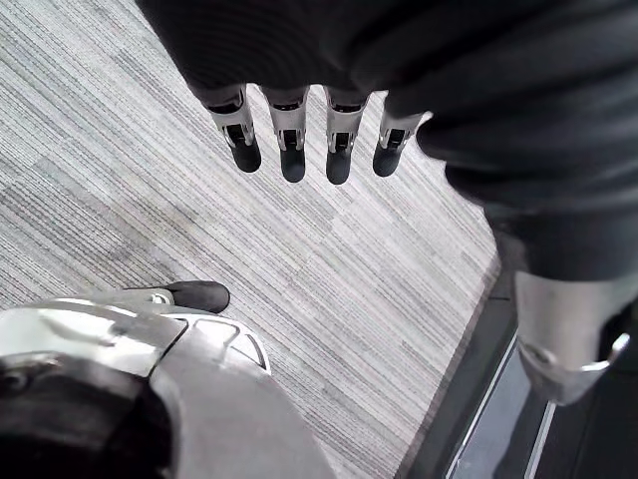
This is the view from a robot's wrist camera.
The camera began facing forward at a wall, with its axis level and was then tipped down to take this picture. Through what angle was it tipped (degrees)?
68°
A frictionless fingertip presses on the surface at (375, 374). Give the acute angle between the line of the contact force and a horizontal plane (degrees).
90°
